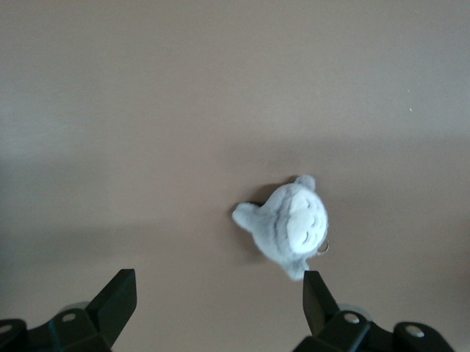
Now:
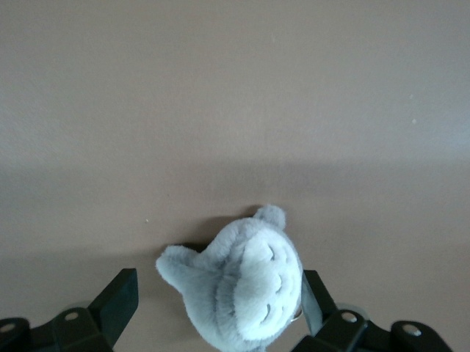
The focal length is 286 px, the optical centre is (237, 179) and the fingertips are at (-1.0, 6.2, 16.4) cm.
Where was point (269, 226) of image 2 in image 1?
[305, 188]
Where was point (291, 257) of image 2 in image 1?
[319, 206]
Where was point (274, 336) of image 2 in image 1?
[310, 252]
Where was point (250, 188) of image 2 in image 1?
[290, 164]
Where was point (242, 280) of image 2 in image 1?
[291, 219]
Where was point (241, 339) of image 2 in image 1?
[292, 252]
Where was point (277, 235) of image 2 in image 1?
[310, 193]
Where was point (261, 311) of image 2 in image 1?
[303, 236]
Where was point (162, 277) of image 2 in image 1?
[237, 223]
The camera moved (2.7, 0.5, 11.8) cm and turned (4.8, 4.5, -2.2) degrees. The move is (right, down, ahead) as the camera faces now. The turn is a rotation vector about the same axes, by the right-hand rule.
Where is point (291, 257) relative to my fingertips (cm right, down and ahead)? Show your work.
Match in image 1: (319, 206)
Lens distortion: small
Without the rotation = (319, 206) rotated by (-4.8, -4.5, 2.2) degrees = (294, 232)
Disparity in y = 232 − 257 = -25 px
Pixels from centre = 232 − 179 = 53 px
Depth = (focal length × move down − pixels from centre × move ahead) ÷ disparity = (286 × 0.5 − 53 × 11.8) ÷ (-25) = (143 − 625.4) ÷ (-25) = -482.4 ÷ (-25) = 19.3 cm
Right of the camera = (x − centre x) × depth ÷ focal length = (291 − 237) × 19.3 ÷ 286 = 3.6 cm
Down from the camera = (y − centre y) × depth ÷ focal length = (257 − 179) × 19.3 ÷ 286 = 5.3 cm
Offset = (right, down, depth) − fingertips = (3.6, 5.3, 19.3) − (-1.0, 6.2, 16.4) = (4.6, -0.9, 2.9) cm
Between the fingers? no
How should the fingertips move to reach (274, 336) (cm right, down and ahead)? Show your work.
Match in image 1: (310, 252)
Lens distortion: small
Without the rotation = (310, 252) rotated by (-4.8, -4.5, 2.2) degrees = (285, 279)
Disparity in y = 279 − 336 = -57 px
Pixels from centre = 279 − 179 = 100 px
Depth = (focal length × move down − pixels from centre × move ahead) ÷ disparity = (286 × 0.5 − 100 × 11.8) ÷ (-57) = (143 − 1180) ÷ (-57) = -1037 ÷ (-57) = 18.2 cm
Right of the camera ≈ 2.4 cm
Down from the camera ≈ 10.2 cm
Offset = (right, down, depth) − fingertips = (2.4, 10.2, 18.2) − (-1.0, 6.2, 16.4) = (3.4, 4.0, 1.8) cm
Between the fingers? no
